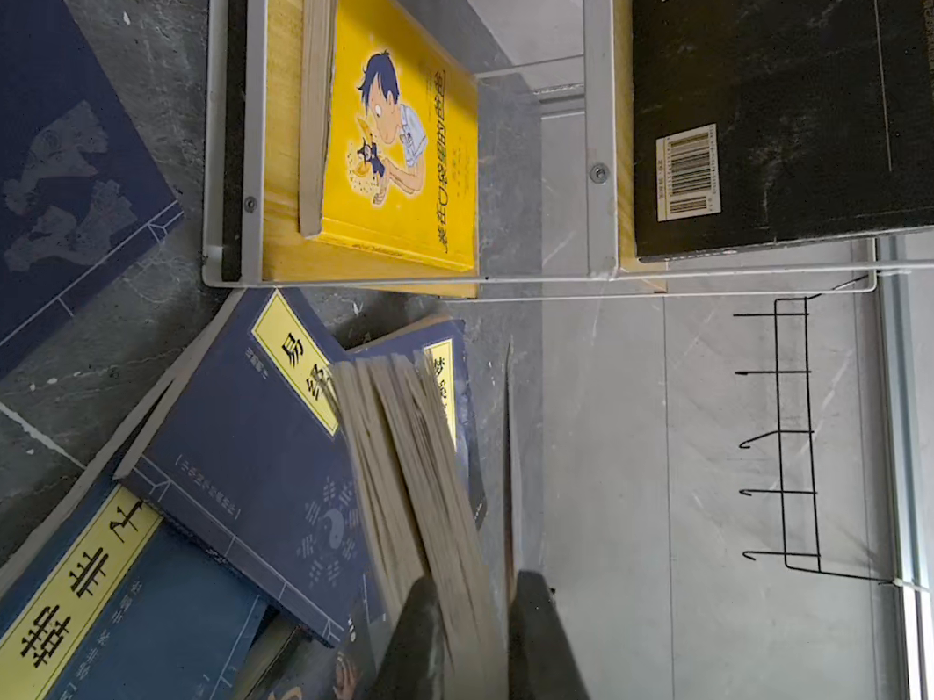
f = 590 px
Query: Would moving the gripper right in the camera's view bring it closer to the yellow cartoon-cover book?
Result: no
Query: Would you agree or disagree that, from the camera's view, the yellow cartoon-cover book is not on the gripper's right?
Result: agree
